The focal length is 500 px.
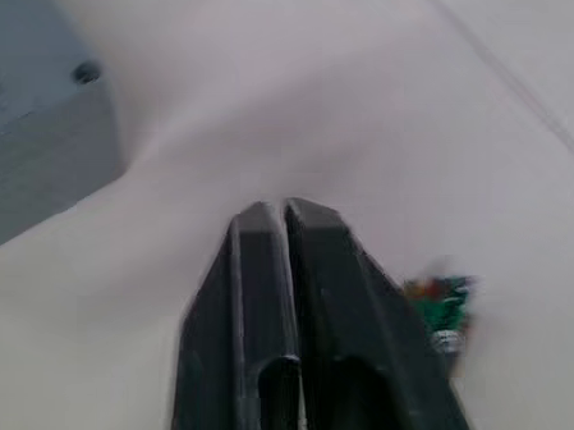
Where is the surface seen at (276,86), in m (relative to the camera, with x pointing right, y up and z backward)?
(-0.005, 0.053, -0.204)

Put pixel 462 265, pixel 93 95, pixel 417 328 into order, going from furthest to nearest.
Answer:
pixel 462 265, pixel 93 95, pixel 417 328

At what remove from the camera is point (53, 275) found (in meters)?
0.163

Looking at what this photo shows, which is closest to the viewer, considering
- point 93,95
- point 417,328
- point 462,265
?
point 417,328

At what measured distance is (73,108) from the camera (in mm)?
132

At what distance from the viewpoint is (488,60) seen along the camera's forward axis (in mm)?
229

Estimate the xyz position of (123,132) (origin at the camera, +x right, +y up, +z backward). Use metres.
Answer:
(-0.063, 0.032, -0.186)

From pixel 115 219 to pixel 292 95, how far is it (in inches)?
3.40

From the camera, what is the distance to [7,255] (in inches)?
6.42

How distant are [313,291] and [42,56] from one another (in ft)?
0.358

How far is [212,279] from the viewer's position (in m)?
0.075

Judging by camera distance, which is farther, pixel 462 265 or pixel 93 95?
pixel 462 265

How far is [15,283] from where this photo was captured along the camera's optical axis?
16.0cm

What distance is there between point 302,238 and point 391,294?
0.016 meters

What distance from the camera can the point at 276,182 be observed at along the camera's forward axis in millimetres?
188

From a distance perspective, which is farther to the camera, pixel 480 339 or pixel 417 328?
pixel 480 339

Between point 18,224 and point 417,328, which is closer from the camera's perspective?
point 417,328

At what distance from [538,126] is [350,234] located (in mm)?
174

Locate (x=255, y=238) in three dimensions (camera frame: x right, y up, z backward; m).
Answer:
(-0.005, -0.004, -0.080)

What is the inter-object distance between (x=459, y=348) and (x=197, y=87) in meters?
0.135

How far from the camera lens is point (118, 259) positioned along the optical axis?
6.64 inches

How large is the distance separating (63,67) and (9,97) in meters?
0.017

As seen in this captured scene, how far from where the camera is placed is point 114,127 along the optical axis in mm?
152
